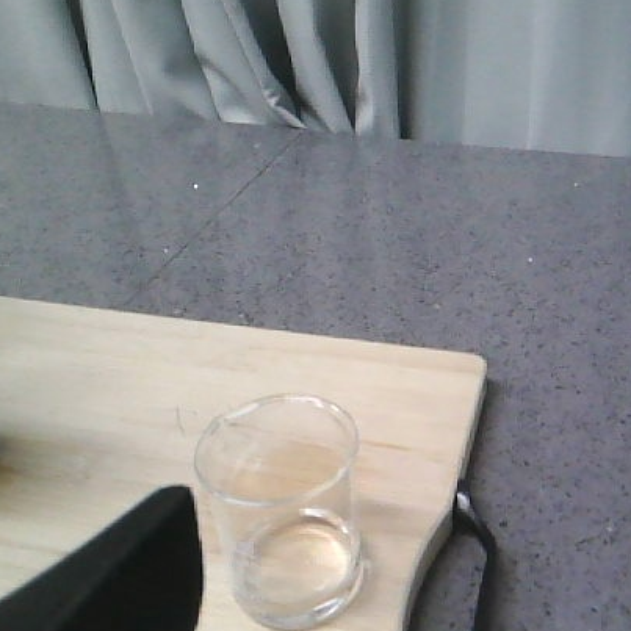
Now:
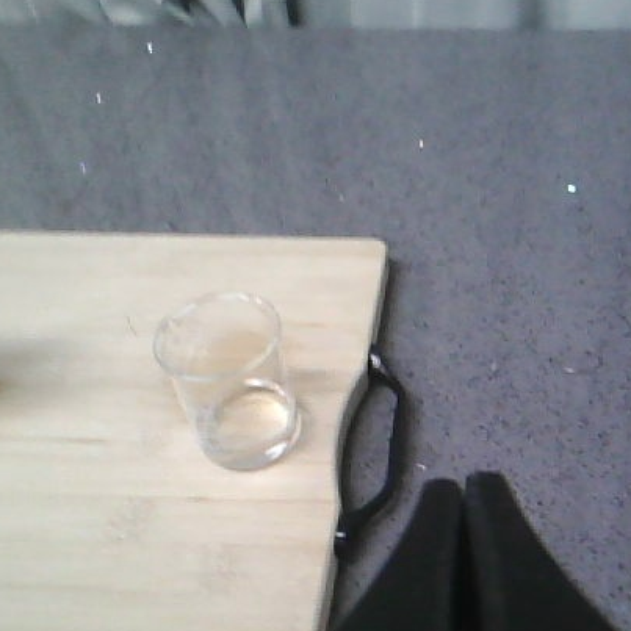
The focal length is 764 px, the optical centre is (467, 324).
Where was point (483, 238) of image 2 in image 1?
[598, 368]
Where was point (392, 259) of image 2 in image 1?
[490, 379]
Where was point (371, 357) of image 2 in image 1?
[458, 496]
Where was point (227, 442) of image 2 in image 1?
[267, 588]
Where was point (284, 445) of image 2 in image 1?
[338, 602]
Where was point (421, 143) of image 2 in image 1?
[530, 259]
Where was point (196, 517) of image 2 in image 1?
out of view
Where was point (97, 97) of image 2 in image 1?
[195, 186]
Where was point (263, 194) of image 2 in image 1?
[351, 296]
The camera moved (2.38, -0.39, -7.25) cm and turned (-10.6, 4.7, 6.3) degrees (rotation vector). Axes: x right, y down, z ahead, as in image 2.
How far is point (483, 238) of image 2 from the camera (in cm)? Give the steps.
In image 1: (598, 368)
Lens distortion: small
Without the rotation = (598, 368) rotated by (10.6, -4.7, -6.3) degrees = (531, 215)
Shift in x = 531 - 483 = 48 px
Pixels from centre = 531 - 467 = 64 px
Depth = (focal length × move right - pixels from centre × move ahead) / shift = (764 × 2.38 - 64 × (-7.25)) / 48 = (1818.32 - (-464)) / 48 = 2282.32 / 48 = 47.5 cm
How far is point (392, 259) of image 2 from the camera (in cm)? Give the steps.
In image 1: (490, 379)
Lens distortion: small
Without the rotation = (490, 379) rotated by (10.6, -4.7, -6.3) degrees = (425, 238)
Shift in x = 425 - 392 = 33 px
Pixels from centre = 425 - 467 = -42 px
Depth = (focal length × move right - pixels from centre × move ahead) / shift = (764 × 2.38 - (-42) × (-7.25)) / 33 = (1818.32 - 304.5) / 33 = 1513.82 / 33 = 45.9 cm
